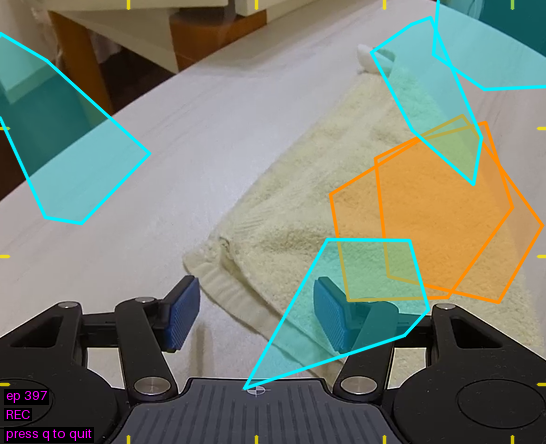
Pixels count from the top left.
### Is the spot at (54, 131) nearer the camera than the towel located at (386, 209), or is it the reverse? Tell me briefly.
the towel located at (386, 209)

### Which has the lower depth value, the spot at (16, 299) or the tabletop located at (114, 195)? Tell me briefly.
It's the spot at (16, 299).

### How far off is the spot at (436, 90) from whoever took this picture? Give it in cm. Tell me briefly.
Depth: 28.4 cm.

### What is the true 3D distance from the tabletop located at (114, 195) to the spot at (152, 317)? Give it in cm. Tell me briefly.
About 15.3 cm.

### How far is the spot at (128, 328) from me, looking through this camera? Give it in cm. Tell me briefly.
Looks like 8.5 cm.

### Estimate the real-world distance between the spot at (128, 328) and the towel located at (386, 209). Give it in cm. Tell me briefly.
Best guess: 15.9 cm.

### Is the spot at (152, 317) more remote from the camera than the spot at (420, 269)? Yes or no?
no

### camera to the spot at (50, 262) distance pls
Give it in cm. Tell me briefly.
I'd estimate 19.5 cm.

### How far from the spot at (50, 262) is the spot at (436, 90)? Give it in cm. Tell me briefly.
About 34.4 cm, straight-line.

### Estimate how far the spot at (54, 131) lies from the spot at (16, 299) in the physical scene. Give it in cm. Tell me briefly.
Somewhere around 135.1 cm.

